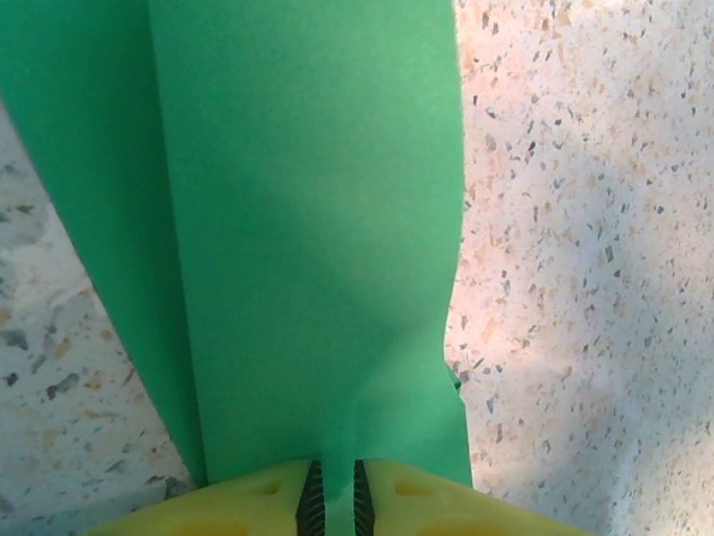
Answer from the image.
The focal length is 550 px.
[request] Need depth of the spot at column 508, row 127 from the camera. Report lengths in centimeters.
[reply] 11.3
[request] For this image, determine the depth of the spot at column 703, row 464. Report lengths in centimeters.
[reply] 21.4
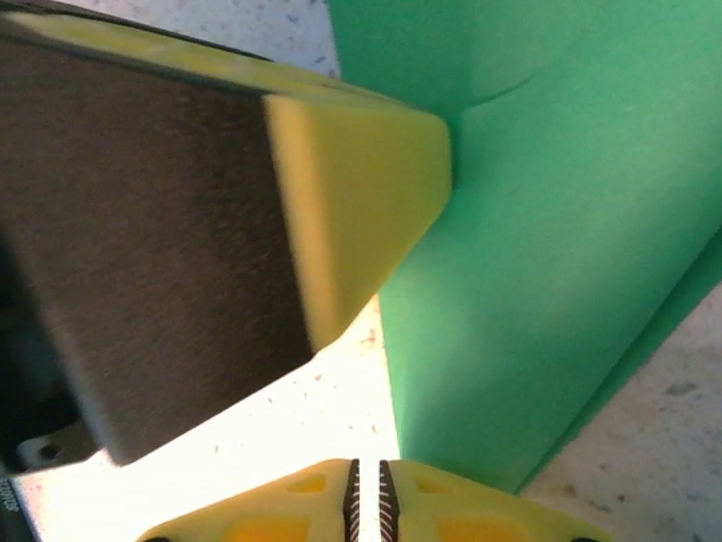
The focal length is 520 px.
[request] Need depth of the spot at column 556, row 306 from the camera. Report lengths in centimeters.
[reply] 8.3
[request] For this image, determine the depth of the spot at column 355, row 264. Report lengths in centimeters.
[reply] 7.2
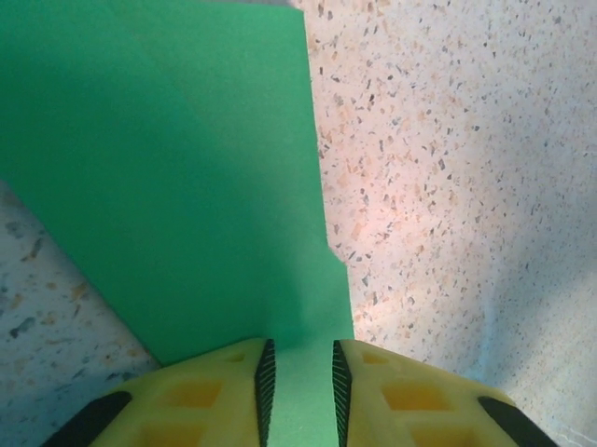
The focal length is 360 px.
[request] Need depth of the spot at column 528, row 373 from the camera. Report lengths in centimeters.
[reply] 23.2
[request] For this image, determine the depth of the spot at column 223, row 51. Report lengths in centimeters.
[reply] 7.2
